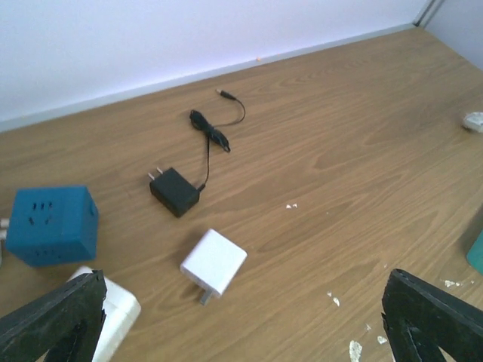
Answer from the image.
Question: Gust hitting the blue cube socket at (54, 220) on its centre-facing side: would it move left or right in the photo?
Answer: left

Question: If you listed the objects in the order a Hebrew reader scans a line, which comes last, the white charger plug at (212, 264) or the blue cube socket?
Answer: the blue cube socket

